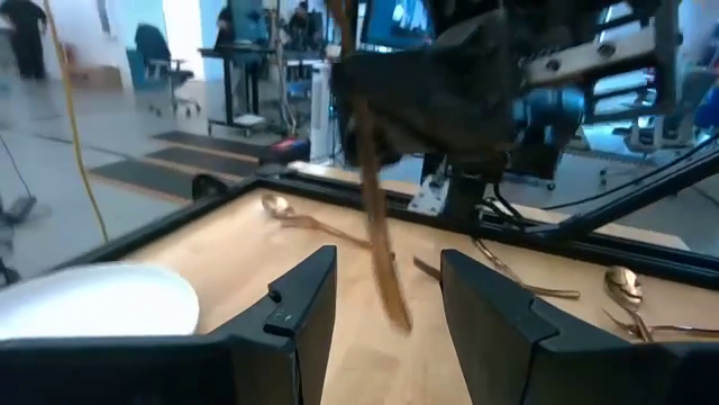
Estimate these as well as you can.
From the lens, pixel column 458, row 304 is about 92 millimeters away.
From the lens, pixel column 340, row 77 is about 145 millimeters away.
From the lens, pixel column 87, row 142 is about 3535 millimeters away.
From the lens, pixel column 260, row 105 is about 4382 millimeters away.
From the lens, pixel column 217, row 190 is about 607 millimeters away.
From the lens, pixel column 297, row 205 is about 609 millimeters away.
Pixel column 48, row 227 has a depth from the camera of 2088 millimeters.
